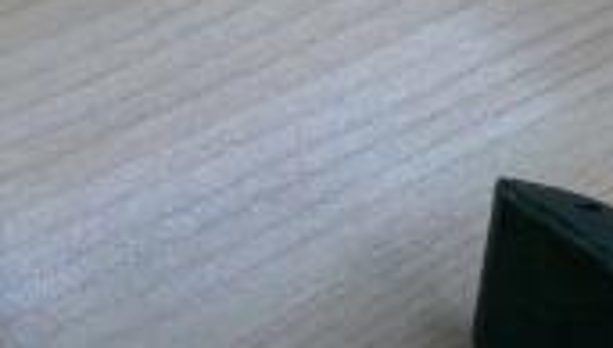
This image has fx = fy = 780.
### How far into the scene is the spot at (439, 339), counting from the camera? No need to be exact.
4 in.

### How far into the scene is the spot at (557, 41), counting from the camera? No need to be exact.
6 in.

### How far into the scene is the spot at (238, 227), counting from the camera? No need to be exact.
4 in.

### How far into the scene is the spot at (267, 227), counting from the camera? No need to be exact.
4 in.

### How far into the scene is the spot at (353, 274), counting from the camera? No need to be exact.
4 in.

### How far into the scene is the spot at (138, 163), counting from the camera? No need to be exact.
5 in.

